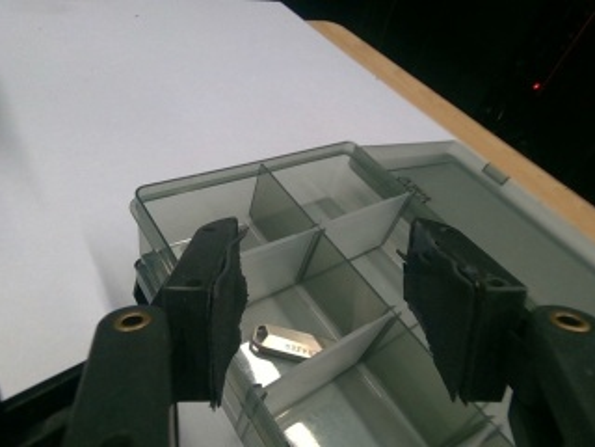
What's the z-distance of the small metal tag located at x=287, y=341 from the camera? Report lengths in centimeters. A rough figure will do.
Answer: Close to 18 cm.
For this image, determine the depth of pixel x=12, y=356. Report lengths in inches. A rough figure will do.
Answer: Its depth is about 6 in.
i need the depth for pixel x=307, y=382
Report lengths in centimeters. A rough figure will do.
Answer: I'd estimate 15 cm.
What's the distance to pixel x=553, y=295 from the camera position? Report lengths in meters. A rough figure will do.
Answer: Close to 0.25 m.
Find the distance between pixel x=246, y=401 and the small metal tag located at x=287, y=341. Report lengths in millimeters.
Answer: Around 56 mm, point to point.
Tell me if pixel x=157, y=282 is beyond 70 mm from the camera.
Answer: yes
